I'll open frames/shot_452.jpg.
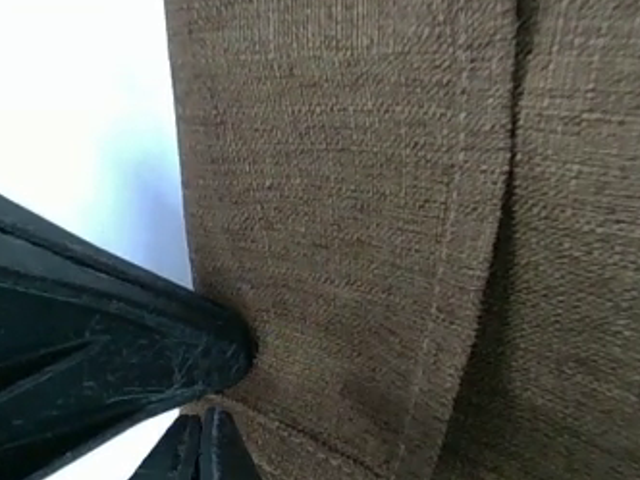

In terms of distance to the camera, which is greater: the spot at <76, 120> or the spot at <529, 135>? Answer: the spot at <76, 120>
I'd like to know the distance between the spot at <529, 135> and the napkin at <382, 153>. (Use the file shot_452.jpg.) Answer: 2.6 centimeters
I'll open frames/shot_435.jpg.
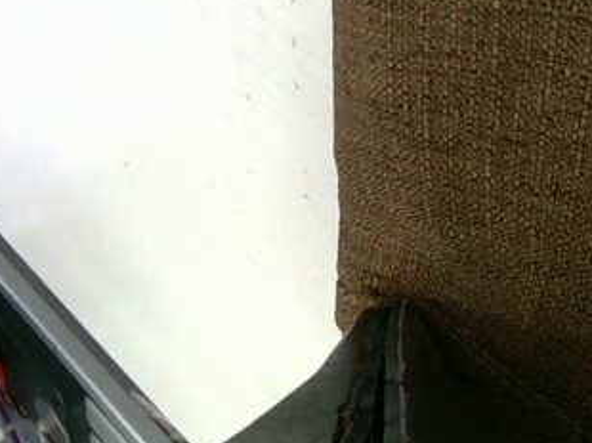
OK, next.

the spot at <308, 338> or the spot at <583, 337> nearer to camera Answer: the spot at <583, 337>
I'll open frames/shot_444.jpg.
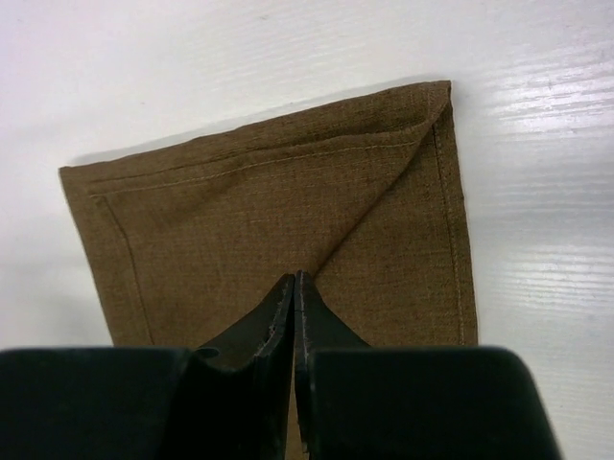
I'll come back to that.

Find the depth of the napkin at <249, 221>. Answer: 21.8 centimeters
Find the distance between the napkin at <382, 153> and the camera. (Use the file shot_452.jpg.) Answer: 13.8 centimeters
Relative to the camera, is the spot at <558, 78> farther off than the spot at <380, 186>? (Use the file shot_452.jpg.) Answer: no
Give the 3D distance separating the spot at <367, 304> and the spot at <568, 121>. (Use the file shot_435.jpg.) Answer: 6.1 centimeters
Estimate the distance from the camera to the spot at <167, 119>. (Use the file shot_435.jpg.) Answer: 19.0 centimeters
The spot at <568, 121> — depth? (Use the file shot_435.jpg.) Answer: 9.9 centimeters
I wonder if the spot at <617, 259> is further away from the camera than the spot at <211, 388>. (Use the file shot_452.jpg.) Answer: no
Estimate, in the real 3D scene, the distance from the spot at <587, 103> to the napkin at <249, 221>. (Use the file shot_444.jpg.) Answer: 16.9 centimeters
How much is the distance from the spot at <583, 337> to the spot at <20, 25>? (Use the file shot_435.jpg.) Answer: 18.7 centimeters
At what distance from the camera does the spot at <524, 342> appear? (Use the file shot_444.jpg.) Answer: 19.0 centimeters
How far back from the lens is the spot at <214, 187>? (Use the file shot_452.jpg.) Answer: 16.8 centimeters
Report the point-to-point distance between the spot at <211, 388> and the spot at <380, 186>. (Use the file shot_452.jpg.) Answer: 6.3 centimeters
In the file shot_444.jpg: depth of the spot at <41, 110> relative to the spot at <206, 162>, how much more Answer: 5.0 centimeters
